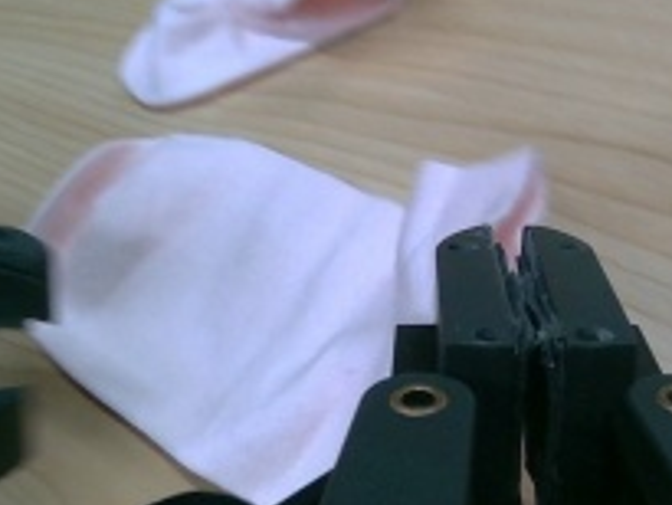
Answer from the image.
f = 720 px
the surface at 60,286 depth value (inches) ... 8.1
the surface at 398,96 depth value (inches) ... 8.4
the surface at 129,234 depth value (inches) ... 7.9
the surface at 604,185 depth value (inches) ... 6.5
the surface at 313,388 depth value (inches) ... 6.1
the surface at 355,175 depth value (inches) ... 7.9
